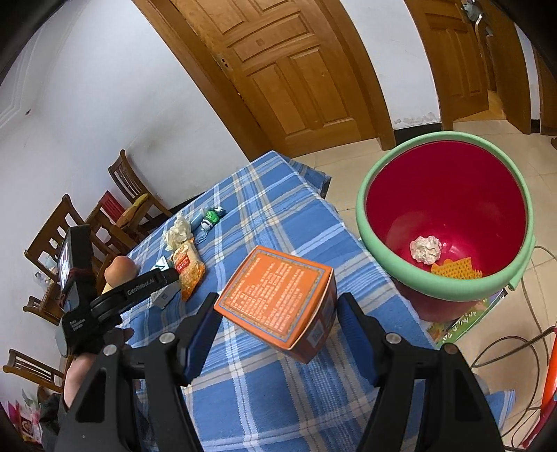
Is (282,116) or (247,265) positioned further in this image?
(282,116)

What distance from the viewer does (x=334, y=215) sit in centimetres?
22.5

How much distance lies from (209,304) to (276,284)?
3.6 centimetres

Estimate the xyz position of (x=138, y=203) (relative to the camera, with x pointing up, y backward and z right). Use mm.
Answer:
(330, -1532, -1208)

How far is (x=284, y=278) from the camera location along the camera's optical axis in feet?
0.329

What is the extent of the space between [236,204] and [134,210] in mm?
1599

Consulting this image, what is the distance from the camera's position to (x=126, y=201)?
1.829 m

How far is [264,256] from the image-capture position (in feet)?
0.370

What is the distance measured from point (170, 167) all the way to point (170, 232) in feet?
5.155

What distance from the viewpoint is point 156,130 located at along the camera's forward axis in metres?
1.276

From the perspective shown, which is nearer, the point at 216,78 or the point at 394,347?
the point at 394,347

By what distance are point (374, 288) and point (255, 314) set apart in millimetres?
103

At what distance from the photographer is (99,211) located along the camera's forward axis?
3.406ft

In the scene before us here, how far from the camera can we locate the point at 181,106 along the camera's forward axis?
1.118 m

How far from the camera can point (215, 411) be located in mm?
136

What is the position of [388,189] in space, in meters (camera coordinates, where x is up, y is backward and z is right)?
(0.080, -0.291, 0.167)

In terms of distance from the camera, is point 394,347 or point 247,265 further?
point 247,265

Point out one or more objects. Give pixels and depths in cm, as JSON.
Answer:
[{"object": "crumpled tissue", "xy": [425, 248], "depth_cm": 35.8}, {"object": "orange carton", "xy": [279, 293], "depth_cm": 9.6}, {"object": "orange wrapper", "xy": [456, 269], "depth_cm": 28.4}]
